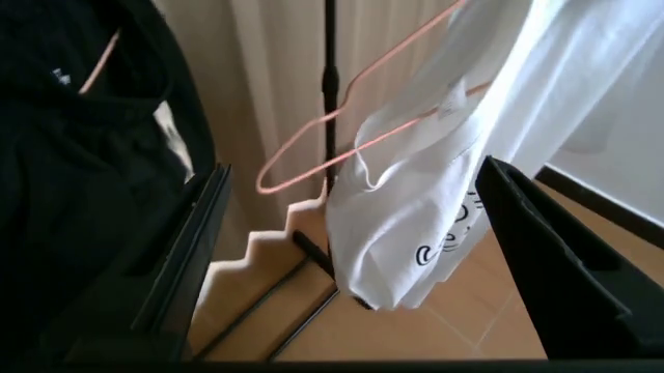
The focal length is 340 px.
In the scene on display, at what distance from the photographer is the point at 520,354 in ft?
3.414

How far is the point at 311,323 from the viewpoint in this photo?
1.134 meters

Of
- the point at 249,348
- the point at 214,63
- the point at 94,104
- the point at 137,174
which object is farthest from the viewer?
the point at 249,348

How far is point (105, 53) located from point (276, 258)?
99.0 centimetres

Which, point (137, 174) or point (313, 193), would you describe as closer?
point (137, 174)

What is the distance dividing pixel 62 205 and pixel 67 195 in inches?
0.40

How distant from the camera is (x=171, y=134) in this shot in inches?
15.73

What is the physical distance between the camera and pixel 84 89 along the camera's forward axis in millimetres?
328

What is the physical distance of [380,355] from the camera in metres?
1.061

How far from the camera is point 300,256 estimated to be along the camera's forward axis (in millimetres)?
1260

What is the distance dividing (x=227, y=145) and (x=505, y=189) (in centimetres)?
83.7

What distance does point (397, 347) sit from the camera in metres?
1.078

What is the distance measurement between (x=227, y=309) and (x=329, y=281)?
1.187 feet

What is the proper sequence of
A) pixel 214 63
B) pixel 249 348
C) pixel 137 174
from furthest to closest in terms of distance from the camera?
1. pixel 249 348
2. pixel 214 63
3. pixel 137 174

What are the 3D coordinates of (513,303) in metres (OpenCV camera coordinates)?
(0.637, 0.402, 1.144)

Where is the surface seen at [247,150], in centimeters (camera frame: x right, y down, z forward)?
(-22.8, -10.2, 94.6)

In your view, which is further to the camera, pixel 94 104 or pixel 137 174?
pixel 137 174

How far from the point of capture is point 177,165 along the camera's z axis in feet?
1.394

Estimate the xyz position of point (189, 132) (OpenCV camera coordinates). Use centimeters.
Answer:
(-19.8, -7.8, 47.8)

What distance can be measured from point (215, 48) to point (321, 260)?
2.610 feet

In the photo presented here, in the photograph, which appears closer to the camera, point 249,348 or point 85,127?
point 85,127

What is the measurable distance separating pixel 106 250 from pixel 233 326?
919 mm

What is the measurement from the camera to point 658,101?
3.270 ft
